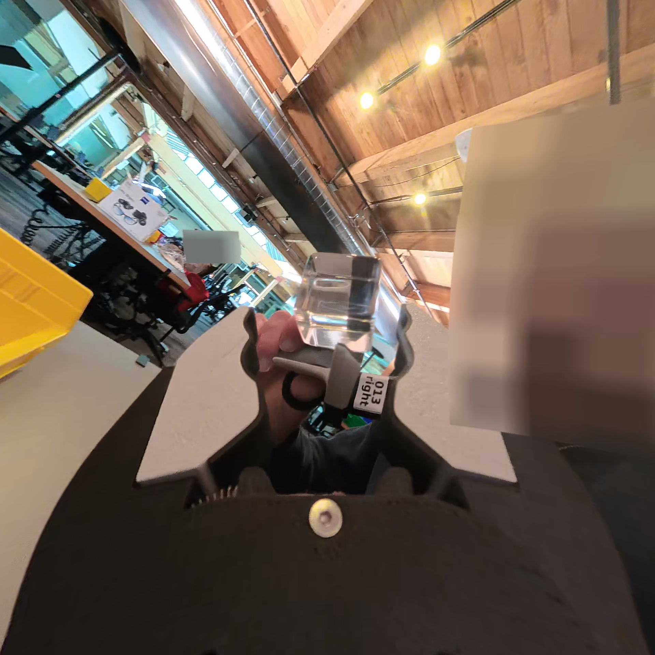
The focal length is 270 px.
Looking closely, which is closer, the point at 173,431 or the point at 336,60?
the point at 173,431

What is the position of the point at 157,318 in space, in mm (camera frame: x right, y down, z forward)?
(-1365, -75, 2206)

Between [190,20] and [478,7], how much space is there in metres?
2.69

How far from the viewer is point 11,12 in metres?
4.38

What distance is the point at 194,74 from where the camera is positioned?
3278 millimetres

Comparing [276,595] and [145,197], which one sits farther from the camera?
[145,197]

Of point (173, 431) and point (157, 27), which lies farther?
point (157, 27)

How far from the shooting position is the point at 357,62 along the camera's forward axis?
2.79 meters

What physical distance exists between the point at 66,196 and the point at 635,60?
3047mm

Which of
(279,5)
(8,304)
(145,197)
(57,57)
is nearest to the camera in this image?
(8,304)

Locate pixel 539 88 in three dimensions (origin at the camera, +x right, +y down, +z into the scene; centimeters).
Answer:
(155.1, -174.8, 200.7)

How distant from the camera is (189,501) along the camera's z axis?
55 millimetres

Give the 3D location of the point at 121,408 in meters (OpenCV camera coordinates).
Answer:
(-0.281, 0.111, 0.375)

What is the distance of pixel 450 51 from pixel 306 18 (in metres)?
1.65

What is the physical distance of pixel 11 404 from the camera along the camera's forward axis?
10.35 inches

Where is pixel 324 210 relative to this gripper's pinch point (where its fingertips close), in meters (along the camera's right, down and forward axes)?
(-0.038, -1.695, 3.869)

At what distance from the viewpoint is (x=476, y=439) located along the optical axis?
0.218ft

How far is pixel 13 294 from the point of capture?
0.31 metres

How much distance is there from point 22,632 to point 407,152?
3.50 meters

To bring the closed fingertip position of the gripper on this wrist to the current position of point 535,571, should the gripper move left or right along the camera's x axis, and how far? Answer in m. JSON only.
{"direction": "right", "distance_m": 0.033}

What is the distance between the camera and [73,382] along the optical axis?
34.7cm

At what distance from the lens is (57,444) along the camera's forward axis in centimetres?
26.4

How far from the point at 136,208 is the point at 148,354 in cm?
144.2

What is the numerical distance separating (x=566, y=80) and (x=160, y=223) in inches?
109.70

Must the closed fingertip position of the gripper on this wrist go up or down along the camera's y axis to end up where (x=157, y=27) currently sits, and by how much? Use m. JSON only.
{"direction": "up", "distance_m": 3.283}

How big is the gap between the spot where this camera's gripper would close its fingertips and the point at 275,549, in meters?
0.11

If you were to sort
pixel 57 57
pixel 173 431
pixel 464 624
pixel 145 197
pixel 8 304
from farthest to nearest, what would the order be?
pixel 57 57 → pixel 145 197 → pixel 8 304 → pixel 173 431 → pixel 464 624
